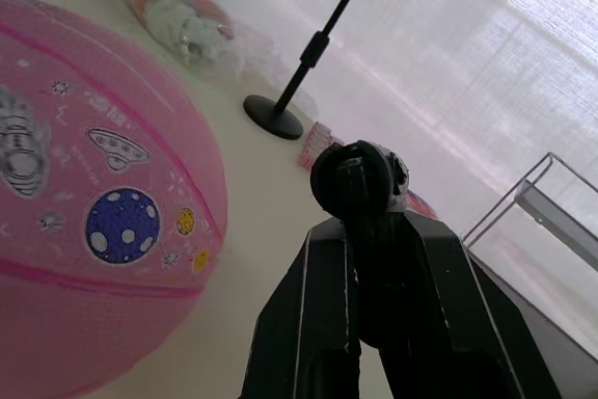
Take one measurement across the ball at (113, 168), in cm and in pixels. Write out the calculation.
Actual size ≈ 14.7 cm
Edge pixels: (113, 33), (113, 377)
Size in pixels = 377 − 33 = 344 px
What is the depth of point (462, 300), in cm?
6.3
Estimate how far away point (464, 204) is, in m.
0.77
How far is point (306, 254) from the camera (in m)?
0.08
